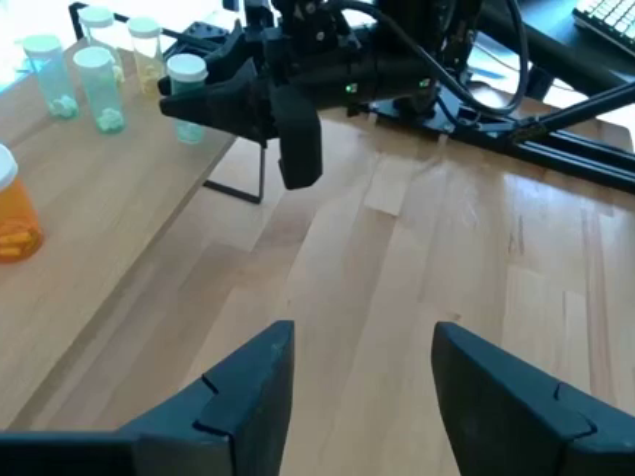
Q: For someone looking through this camera's viewfinder, is the tiny bottle at (x=41, y=45) on their left or right?
A: left
Q: With pixel x growing to the right, is the tiny bottle at (x=41, y=45)'s x-coordinate smaller or larger than the gripper's in the camera image?
A: smaller
